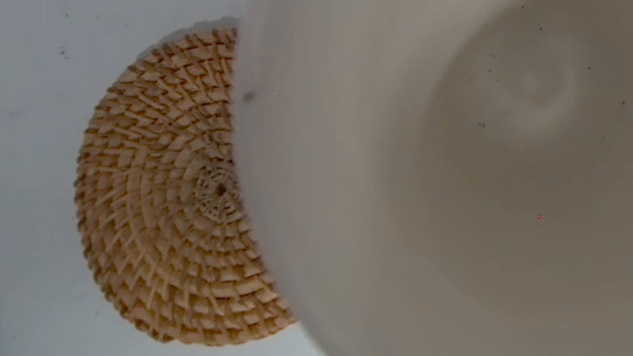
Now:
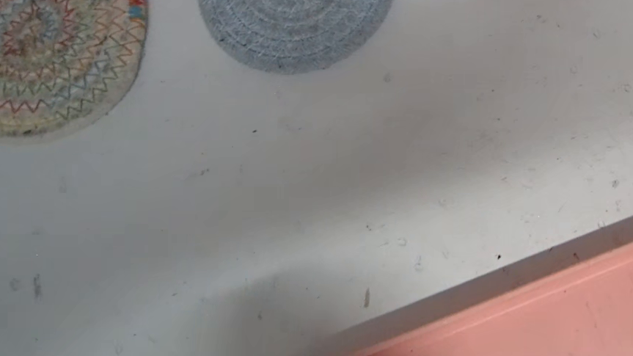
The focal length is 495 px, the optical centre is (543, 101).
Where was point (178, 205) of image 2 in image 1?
out of view
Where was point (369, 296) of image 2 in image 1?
out of view
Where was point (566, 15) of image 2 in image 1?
out of view
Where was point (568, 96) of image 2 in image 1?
out of view
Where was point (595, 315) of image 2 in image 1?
out of view
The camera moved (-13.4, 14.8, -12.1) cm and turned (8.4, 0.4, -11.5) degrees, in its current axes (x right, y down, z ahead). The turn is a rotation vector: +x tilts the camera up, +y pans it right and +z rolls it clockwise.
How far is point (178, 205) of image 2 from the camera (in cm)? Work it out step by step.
In image 1: out of view, so can't triangulate
Estimated depth: about 25.2 cm
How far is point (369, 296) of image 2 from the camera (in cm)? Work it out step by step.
In image 1: out of view, so can't triangulate
Estimated depth: about 24.8 cm
